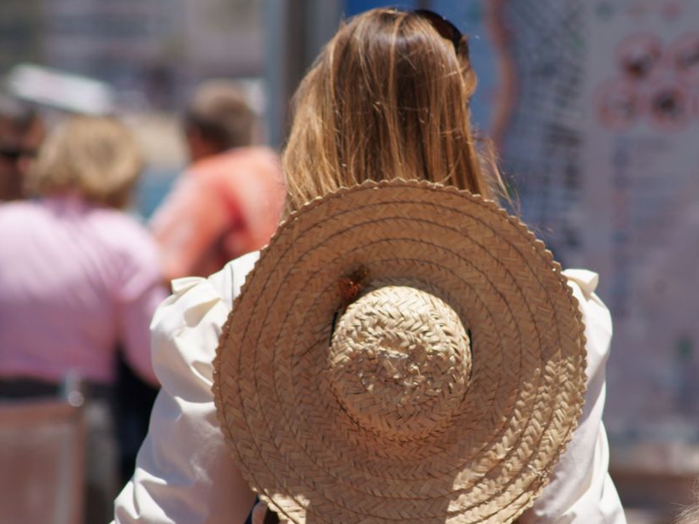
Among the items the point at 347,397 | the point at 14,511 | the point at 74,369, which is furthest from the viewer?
the point at 74,369

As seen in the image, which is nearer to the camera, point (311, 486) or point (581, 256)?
point (311, 486)

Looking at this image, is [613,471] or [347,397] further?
[613,471]

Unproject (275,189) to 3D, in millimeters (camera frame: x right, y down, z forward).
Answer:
(-113, -110, 4200)

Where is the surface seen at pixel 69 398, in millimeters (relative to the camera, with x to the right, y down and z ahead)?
(-678, 332, 6693)

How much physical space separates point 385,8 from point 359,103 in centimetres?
17

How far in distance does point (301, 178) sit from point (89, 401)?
4.19 meters

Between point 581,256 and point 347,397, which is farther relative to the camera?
point 581,256

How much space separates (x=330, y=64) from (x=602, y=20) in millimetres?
4366

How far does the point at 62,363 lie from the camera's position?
7.66m

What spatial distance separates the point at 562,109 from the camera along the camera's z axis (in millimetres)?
7990

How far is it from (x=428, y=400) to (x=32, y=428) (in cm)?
333

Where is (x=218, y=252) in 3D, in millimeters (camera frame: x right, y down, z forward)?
(-419, -31, 8799)

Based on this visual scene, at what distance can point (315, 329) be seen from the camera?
350cm

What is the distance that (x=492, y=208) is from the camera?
135 inches

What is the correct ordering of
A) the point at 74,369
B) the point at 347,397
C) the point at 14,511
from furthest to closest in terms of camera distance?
the point at 74,369, the point at 14,511, the point at 347,397

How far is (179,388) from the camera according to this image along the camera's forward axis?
3594 mm

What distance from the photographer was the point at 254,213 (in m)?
8.76

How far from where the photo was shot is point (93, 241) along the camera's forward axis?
25.3ft

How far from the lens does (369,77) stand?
11.7 feet

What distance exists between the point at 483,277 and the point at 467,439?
0.20 m

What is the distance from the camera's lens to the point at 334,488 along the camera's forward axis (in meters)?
3.47

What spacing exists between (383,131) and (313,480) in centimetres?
47
